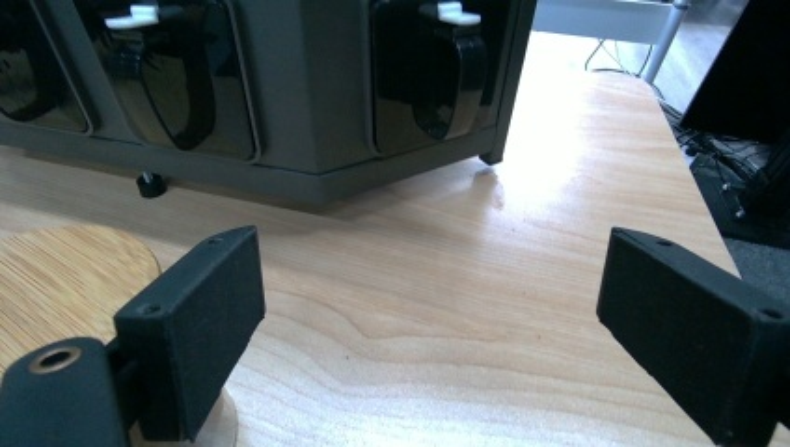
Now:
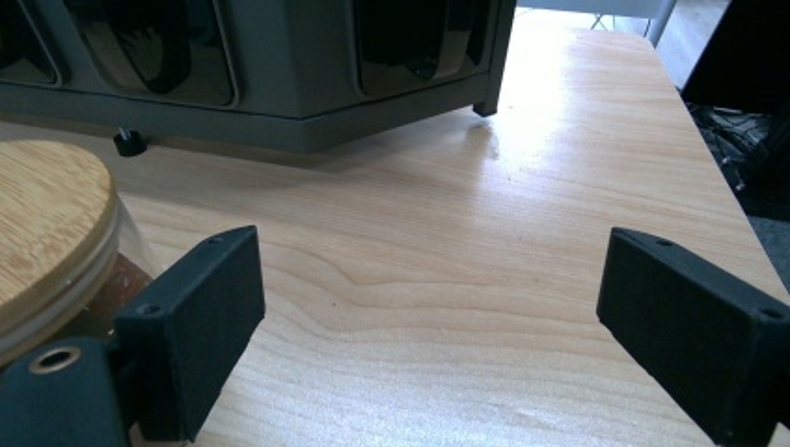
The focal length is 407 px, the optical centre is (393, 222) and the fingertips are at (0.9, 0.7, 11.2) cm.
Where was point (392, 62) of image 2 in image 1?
[405, 120]
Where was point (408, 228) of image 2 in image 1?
[417, 279]
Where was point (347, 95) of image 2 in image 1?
[362, 152]
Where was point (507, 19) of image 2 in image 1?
[516, 72]
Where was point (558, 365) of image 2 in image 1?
[557, 425]
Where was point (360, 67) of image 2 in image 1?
[376, 128]
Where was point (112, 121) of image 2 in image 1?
[137, 165]
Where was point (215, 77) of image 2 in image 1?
[238, 133]
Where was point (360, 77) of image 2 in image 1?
[375, 136]
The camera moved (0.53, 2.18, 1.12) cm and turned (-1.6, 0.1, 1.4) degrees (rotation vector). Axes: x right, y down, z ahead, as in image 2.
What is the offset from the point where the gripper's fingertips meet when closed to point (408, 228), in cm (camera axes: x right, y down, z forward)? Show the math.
Same point in image 1: (417, 279)
Lens distortion: small
Without the rotation = (417, 279) rotated by (1.6, -0.1, -1.4) degrees = (417, 267)
Parallax in y = 267 - 228 = 39 px
Pixels from centre = 267 - 222 = 45 px
Depth = (focal length * move down - pixels from centre * move ahead) / parallax = (407 * 2.18 - 45 * 1.12) / 39 = (887.26 - 50.4) / 39 = 836.86 / 39 = 21.5 cm
Right of the camera = (x - centre x) * depth / focal length = (408 - 393) * 21.5 / 407 = 0.8 cm
Down from the camera = (y - centre y) * depth / focal length = (228 - 222) * 21.5 / 407 = 0.3 cm
From the fingertips = (right, down, depth) - fingertips = (0.8, 0.3, 21.5) - (0.9, 0.7, 11.2) = (-0.1, -0.4, 10.3) cm
Between the fingers? no
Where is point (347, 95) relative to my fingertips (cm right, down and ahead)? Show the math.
Same point in image 1: (362, 152)
Lens distortion: small
Without the rotation = (362, 152) rotated by (1.6, -0.1, -1.4) degrees = (359, 141)
Parallax in y = 141 - 95 = 46 px
Pixels from centre = 141 - 222 = -81 px
Depth = (focal length * move down - pixels from centre * move ahead) / parallax = (407 * 2.18 - (-81) * 1.12) / 46 = (887.26 - (-90.72)) / 46 = 977.98 / 46 = 21.3 cm
Right of the camera = (x - centre x) * depth / focal length = (347 - 393) * 21.3 / 407 = -2.4 cm
Down from the camera = (y - centre y) * depth / focal length = (95 - 222) * 21.3 / 407 = -6.6 cm
From the fingertips = (right, down, depth) - fingertips = (-2.4, -6.6, 21.3) - (0.9, 0.7, 11.2) = (-3.3, -7.3, 10.1) cm
Between the fingers? no
